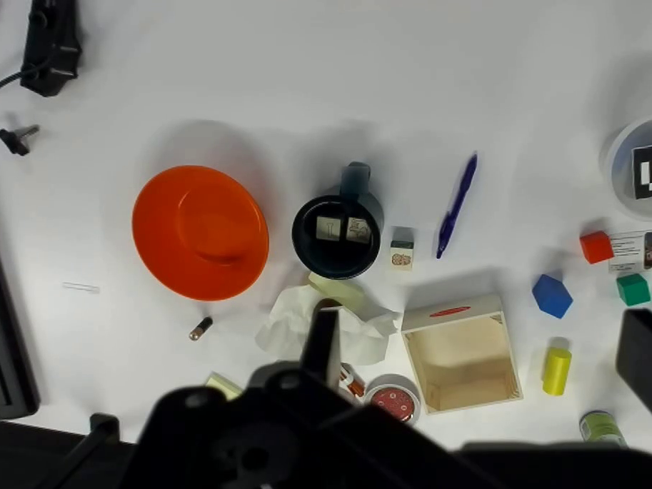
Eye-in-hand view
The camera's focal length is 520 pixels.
(1) Suppose the green square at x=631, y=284 gets bumped leftward in the photo. Does that move it toward the centre?
1. no
2. yes
Solution: 2
(2) Sweeping sideways from the photo's centre, which direction gets you to the edge without ever passing the yellow cylinder at x=558, y=358, right or left?
1. right
2. left
Solution: 2
(3) If a spotlight crossed the photo starting at the left edge, would it light the yellow cylinder at x=558, y=358 after or before lighting the centre?
1. after
2. before
Solution: 1
